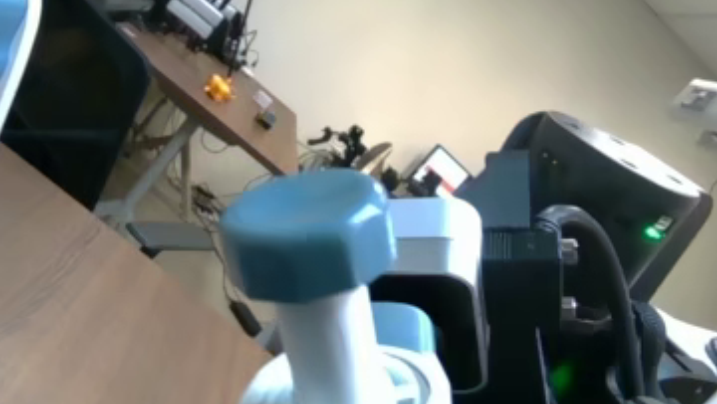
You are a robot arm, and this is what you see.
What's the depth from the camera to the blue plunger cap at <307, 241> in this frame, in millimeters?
I'd say 65 millimeters.
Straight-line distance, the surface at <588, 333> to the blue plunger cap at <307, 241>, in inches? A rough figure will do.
Approximately 7 inches.
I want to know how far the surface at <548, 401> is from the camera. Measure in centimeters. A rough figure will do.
Maybe 17 centimeters.
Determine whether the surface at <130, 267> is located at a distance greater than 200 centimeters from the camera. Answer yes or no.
No
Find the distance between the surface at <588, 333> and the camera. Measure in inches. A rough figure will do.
Somewhere near 8 inches.
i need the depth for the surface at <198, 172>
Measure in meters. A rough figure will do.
I'd say 2.84 meters.
